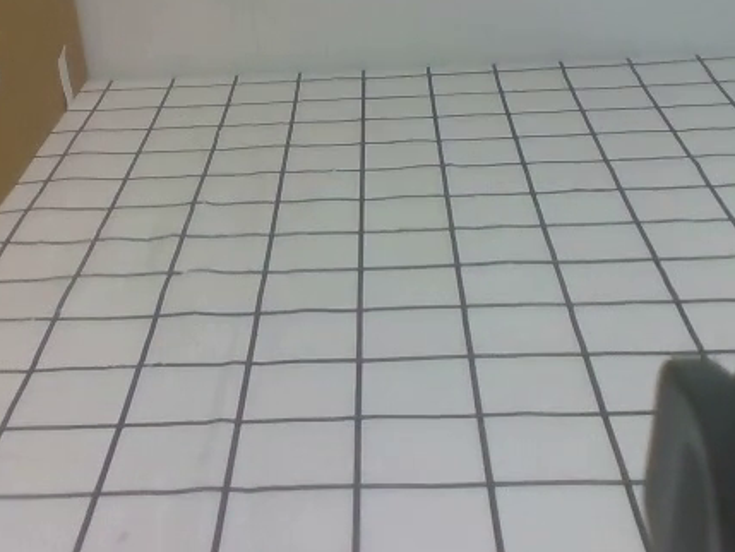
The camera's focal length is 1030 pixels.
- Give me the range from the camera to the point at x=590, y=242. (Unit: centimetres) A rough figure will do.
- 49 cm.
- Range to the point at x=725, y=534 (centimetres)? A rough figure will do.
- 7 cm.
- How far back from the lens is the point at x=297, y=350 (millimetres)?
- 425 mm.
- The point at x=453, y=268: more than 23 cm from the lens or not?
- Yes.
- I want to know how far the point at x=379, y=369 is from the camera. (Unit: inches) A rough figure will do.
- 16 in.
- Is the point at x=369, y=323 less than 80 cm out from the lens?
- Yes.
